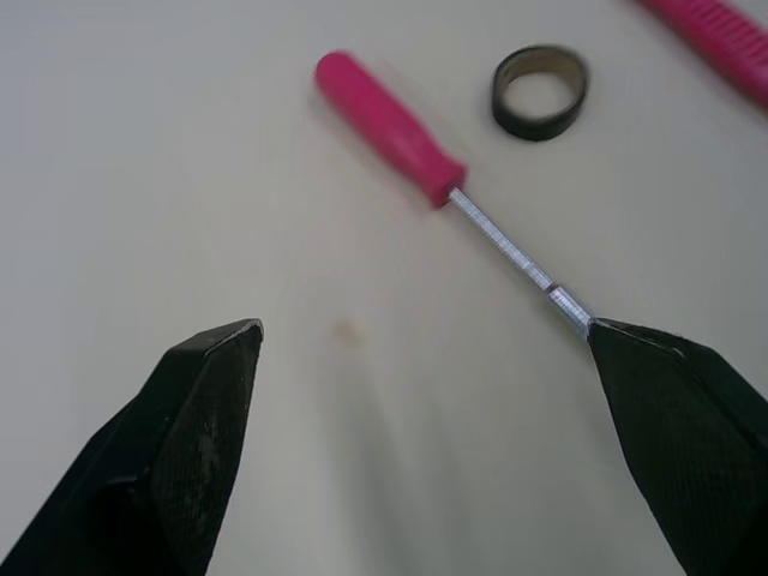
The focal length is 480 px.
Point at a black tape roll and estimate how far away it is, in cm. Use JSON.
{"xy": [556, 60], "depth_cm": 19.6}
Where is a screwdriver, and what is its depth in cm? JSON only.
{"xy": [689, 419], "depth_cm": 6.7}
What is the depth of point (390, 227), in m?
0.190
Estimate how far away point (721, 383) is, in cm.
6.7
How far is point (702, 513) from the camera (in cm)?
6.6
